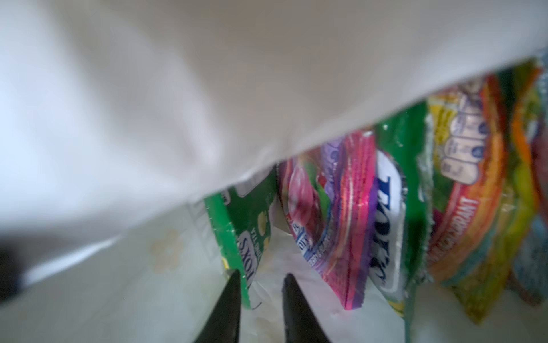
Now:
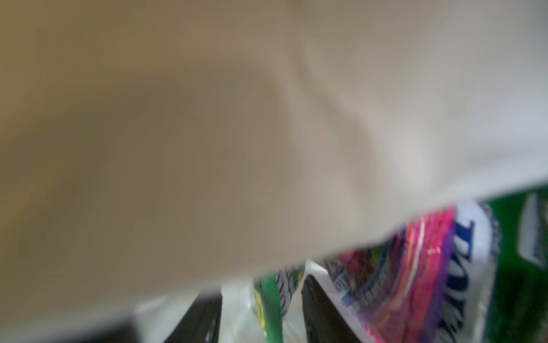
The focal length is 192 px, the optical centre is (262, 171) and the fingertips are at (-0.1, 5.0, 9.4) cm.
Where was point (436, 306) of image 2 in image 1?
[367, 249]
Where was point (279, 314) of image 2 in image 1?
[246, 275]
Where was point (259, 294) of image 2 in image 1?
[226, 260]
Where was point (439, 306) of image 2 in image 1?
[369, 248]
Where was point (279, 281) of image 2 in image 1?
[244, 247]
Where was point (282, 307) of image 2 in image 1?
[249, 270]
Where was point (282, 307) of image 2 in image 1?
[249, 269]
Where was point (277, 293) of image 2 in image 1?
[242, 257]
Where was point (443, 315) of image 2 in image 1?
[375, 255]
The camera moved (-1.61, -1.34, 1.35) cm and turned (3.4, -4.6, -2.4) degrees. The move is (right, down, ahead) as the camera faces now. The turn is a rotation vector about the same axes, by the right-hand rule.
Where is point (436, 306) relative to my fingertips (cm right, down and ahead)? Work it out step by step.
Match in image 1: (367, 249)
Lens distortion: small
Corrected for the turn = (367, 249) rotated by (-3.4, 4.6, 2.4) degrees = (387, 272)
Parallax in x = 387 - 436 = -49 px
Pixels from centre = 387 - 262 = 125 px
Depth = (focal length · move right - pixels from centre · move ahead) / parallax = (192 · (-1.61) - 125 · 1.35) / (-49) = (-309.12 - 168.75) / (-49) = -477.87 / (-49) = 9.8 cm
Right of the camera ≈ 8.9 cm
Down from the camera ≈ 6.4 cm
Offset = (right, down, depth) - fingertips = (8.9, 6.4, 9.8) - (-0.1, 5.0, 9.4) = (9.0, 1.4, 0.4) cm
If I closed now, would that point be between the fingertips? no
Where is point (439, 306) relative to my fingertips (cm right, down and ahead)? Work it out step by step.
Match in image 1: (369, 248)
Lens distortion: small
Corrected for the turn = (369, 248) rotated by (-3.4, 4.6, 2.4) degrees = (390, 271)
Parallax in x = 390 - 439 = -49 px
Pixels from centre = 390 - 262 = 128 px
Depth = (focal length · move right - pixels from centre · move ahead) / parallax = (192 · (-1.61) - 128 · 1.35) / (-49) = (-309.12 - 172.8) / (-49) = -481.92 / (-49) = 9.8 cm
Right of the camera ≈ 9.1 cm
Down from the camera ≈ 6.5 cm
Offset = (right, down, depth) - fingertips = (9.1, 6.5, 9.8) - (-0.1, 5.0, 9.4) = (9.2, 1.5, 0.4) cm
If I closed now, would that point be between the fingertips? no
